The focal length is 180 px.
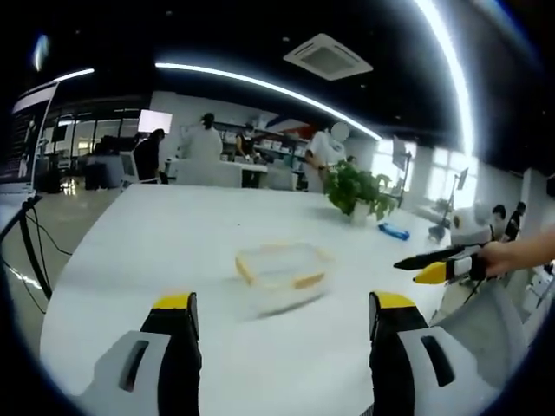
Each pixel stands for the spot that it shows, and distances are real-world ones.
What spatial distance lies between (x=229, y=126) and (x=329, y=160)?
3.778 metres

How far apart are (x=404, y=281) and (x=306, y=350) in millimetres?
369

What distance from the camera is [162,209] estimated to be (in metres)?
0.590

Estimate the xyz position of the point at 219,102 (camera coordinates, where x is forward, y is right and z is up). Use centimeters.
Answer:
(418.9, -172.4, 287.1)

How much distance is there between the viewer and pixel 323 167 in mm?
1723

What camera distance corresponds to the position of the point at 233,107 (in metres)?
4.459

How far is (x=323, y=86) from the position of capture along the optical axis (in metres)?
3.382

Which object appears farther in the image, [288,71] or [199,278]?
[288,71]

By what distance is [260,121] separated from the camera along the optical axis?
499.7 centimetres

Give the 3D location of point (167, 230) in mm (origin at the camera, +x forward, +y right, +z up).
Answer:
(458, -336, -63)

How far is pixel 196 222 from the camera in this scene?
55.5 centimetres

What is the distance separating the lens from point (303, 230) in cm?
67.9

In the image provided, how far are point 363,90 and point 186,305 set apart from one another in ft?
14.246

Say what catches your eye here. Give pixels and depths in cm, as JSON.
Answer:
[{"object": "container", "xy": [282, 275], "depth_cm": 38.7}, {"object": "white table", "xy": [157, 251], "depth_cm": 34.9}]

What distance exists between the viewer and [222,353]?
176 mm

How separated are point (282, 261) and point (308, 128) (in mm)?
5941

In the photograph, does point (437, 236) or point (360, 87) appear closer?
point (437, 236)

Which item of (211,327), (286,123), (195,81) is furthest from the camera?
(286,123)
